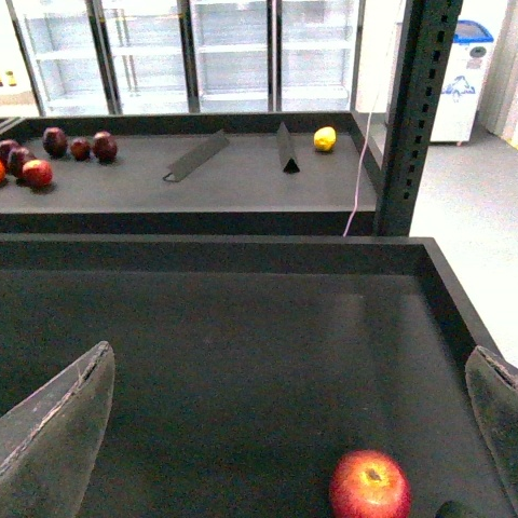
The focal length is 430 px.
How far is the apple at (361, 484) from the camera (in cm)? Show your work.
Actual size ≈ 7.6 cm
Edges: (330, 484), (408, 484)
Apparent size = 408 − 330 = 78 px
Depth = focal length × actual size / apparent size = 430 × 7.6 / 78 = 41.9 cm
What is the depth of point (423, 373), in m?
0.61
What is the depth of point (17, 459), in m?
0.07
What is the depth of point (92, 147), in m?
1.39
